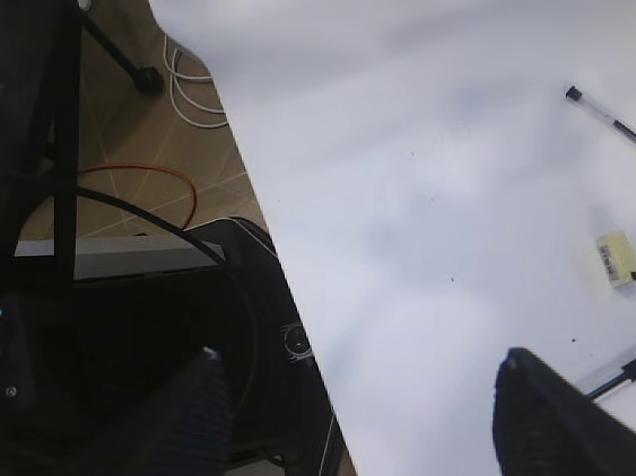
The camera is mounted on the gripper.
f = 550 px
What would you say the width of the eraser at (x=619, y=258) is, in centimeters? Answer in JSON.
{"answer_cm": 2.1}
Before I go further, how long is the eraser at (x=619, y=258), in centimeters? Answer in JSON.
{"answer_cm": 3.3}
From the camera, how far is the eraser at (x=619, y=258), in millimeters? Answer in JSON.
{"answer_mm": 338}
